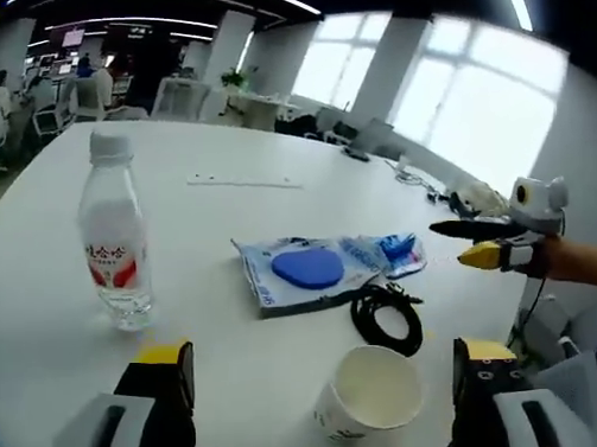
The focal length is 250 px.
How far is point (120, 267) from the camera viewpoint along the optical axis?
14.8 cm

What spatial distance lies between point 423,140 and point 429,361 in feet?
8.737

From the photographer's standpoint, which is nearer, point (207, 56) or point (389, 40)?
point (389, 40)

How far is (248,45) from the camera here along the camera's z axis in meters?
5.173

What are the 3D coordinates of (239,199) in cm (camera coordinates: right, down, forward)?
(-11.4, -4.6, 47.5)

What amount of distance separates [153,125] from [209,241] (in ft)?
2.338

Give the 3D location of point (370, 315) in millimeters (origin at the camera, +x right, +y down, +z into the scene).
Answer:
(90, 116, 291)

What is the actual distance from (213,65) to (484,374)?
19.597 ft

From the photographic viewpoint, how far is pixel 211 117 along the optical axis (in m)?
2.912

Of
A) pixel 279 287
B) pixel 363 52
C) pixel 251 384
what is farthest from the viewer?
pixel 363 52

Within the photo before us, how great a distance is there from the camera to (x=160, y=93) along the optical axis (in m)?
1.438

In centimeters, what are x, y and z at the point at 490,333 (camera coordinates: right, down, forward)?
(35.3, 20.0, 33.0)

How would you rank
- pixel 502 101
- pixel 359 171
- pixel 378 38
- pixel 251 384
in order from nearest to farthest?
pixel 251 384 → pixel 359 171 → pixel 502 101 → pixel 378 38

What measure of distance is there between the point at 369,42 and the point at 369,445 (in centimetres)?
403.6

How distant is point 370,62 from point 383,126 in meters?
1.485

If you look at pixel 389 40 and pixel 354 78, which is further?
pixel 354 78

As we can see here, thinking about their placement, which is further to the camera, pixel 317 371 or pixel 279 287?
pixel 279 287

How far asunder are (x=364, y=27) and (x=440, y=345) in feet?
13.686

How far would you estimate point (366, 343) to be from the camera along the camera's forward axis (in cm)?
26.3

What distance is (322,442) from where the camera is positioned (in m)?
0.151

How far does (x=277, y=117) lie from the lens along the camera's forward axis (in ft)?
8.665

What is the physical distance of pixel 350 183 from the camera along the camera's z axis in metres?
0.798

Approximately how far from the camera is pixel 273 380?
0.197 meters
